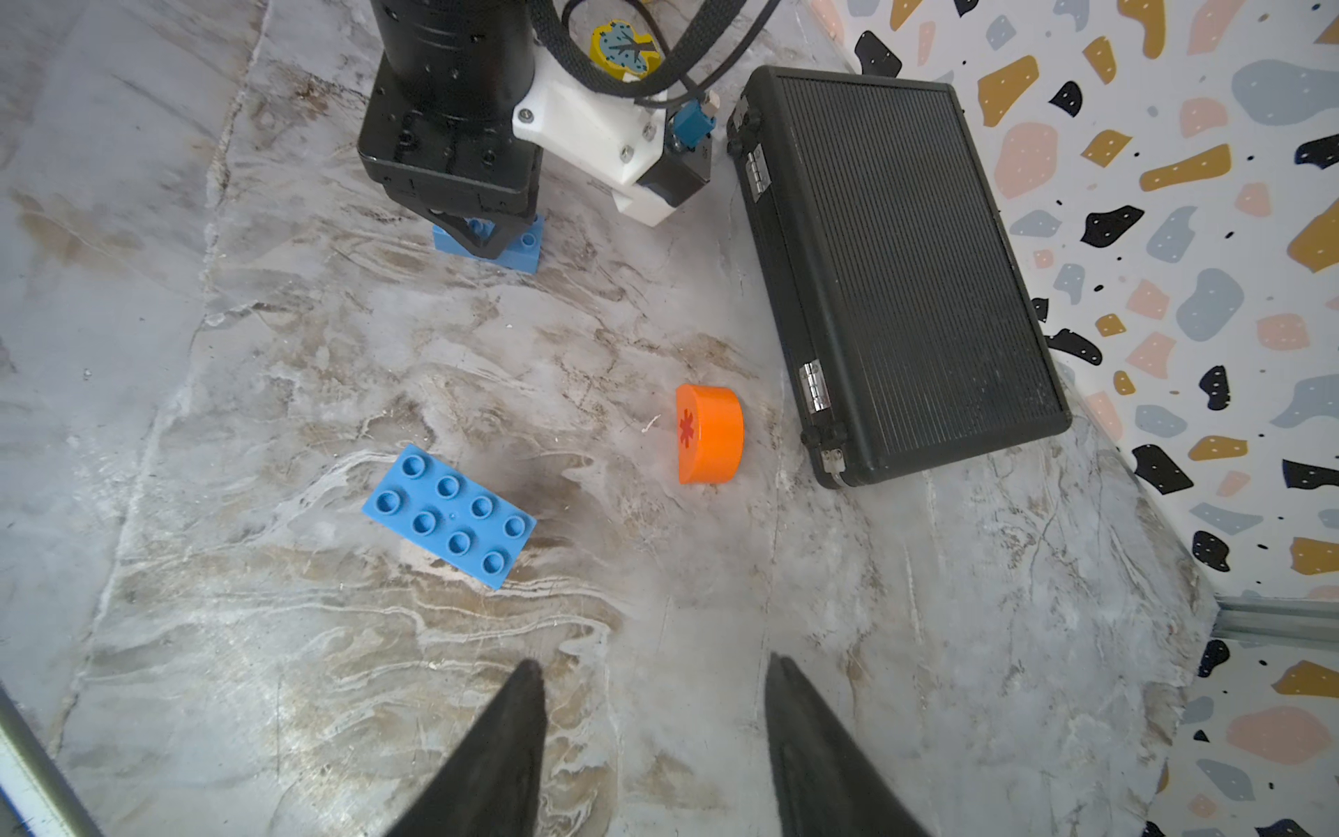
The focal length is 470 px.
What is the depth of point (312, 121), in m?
0.295
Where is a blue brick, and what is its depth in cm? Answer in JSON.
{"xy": [439, 510], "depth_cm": 20.0}
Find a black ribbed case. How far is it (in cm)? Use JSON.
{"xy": [913, 344], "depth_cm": 33.2}
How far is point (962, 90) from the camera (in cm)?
45.8
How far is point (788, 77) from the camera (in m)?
0.352
